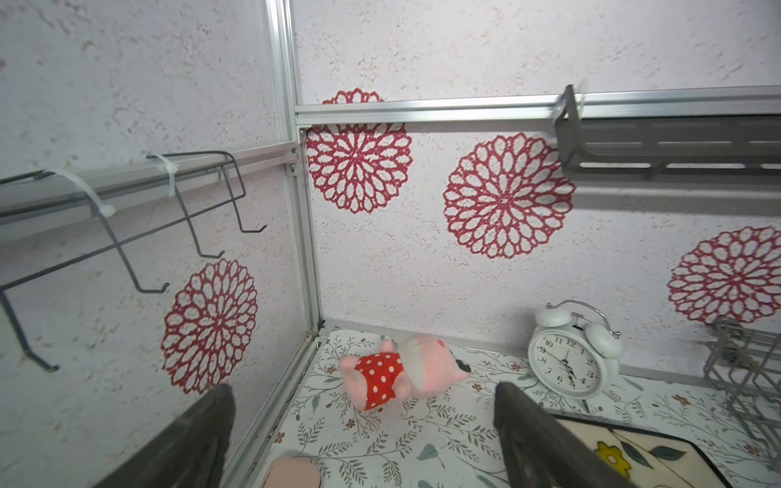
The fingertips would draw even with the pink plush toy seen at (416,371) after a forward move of 8.9 in.
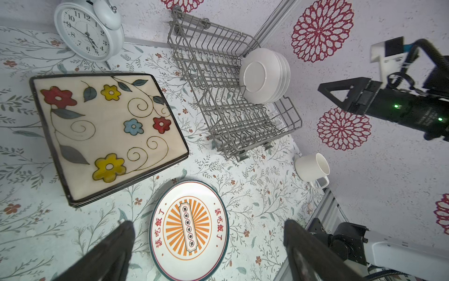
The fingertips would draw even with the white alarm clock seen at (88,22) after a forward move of 12.4 in.
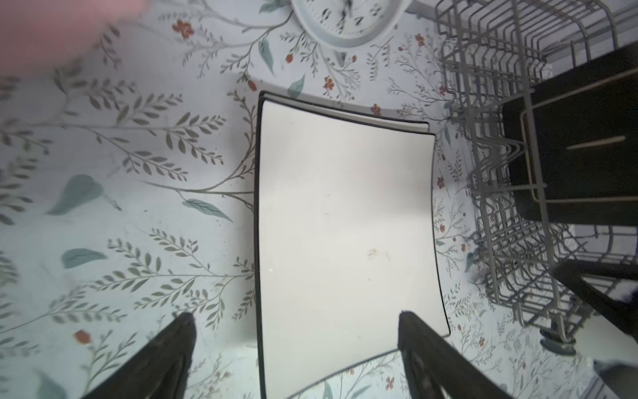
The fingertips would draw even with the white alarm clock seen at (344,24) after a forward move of 7.7 in.
